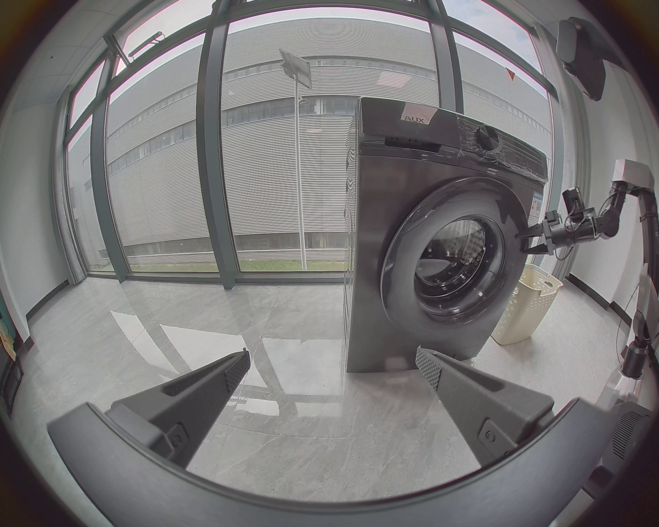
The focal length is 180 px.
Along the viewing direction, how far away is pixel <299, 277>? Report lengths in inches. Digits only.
48.9

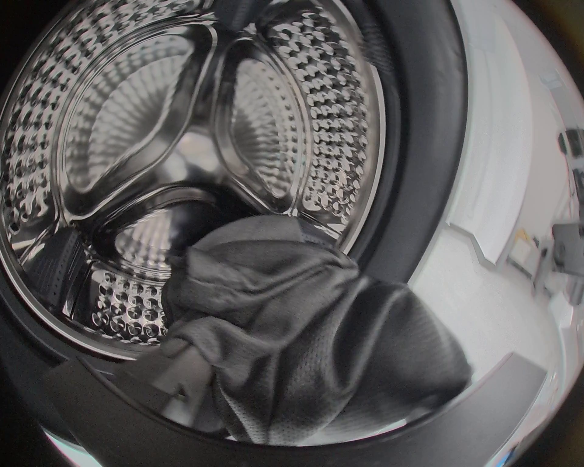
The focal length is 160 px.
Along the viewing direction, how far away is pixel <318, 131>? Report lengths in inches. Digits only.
11.6

